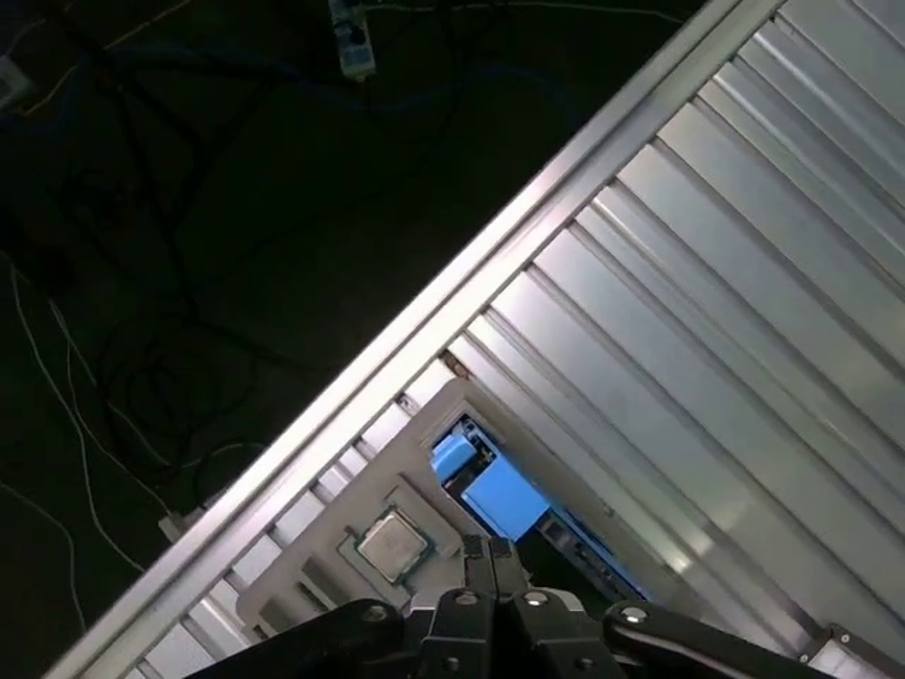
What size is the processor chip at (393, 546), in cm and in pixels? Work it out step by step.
Actual size: about 3.5 cm
Edge pixels: (372, 525), (413, 566)
Apparent size = sqrt((413 - 372)^2 + (566 - 525)^2) = 58 px
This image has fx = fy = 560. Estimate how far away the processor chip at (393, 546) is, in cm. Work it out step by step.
Distance from the camera = focal length * actual size / apparent size = 560 * 3.5 / 58 = 33.8 cm
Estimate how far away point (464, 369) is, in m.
0.368
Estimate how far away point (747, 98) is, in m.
0.372
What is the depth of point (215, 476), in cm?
119.5
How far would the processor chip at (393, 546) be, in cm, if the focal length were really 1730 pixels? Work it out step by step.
Distance from the camera = focal length * actual size / apparent size = 1730 * 3.5 / 58 = 104.4 cm
